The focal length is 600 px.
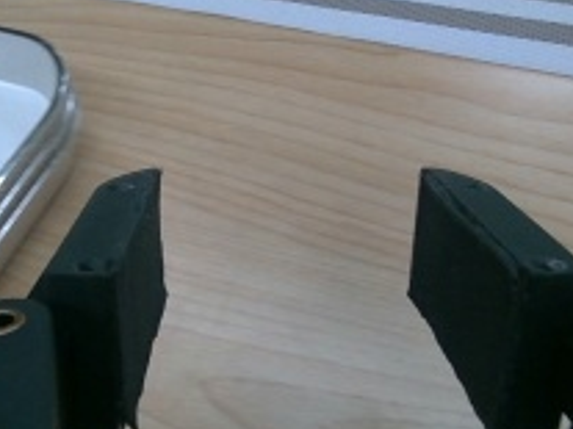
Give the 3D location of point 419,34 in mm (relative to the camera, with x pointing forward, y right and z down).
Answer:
(216, 47, -65)

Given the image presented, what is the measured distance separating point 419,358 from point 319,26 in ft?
0.419

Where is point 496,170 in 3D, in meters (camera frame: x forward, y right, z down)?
(0.182, 0.062, -0.013)

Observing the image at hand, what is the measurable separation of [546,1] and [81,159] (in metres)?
0.175

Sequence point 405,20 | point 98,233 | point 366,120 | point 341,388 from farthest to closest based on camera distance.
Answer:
point 405,20 > point 366,120 > point 341,388 > point 98,233

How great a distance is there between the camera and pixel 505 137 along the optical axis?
0.619ft

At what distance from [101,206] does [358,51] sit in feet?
0.488

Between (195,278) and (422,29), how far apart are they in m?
0.123

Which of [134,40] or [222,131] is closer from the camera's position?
[222,131]

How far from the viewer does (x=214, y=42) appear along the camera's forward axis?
8.70 inches

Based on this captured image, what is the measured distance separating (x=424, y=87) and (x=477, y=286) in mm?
133

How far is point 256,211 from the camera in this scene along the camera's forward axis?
17.9 centimetres

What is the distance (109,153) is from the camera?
19.5cm

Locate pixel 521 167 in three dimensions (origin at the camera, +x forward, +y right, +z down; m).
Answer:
(0.182, 0.069, -0.014)

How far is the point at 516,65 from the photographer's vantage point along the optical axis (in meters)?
0.205

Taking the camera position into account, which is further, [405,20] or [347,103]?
[405,20]

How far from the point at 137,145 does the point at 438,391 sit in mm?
117

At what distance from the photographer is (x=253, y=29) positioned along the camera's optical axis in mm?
224

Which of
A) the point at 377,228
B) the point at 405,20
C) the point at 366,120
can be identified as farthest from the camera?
the point at 405,20

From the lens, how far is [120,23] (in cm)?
23.1

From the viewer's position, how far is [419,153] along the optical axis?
7.37 inches

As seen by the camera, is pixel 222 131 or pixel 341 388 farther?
pixel 222 131

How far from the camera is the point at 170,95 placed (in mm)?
207
